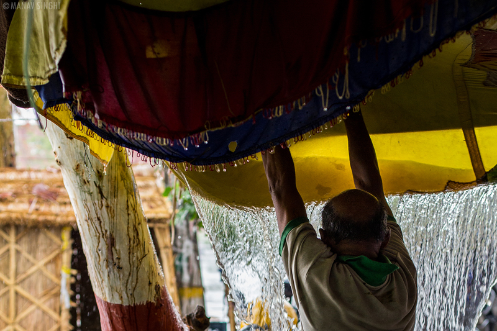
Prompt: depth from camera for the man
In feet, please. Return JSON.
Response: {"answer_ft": 5.0}

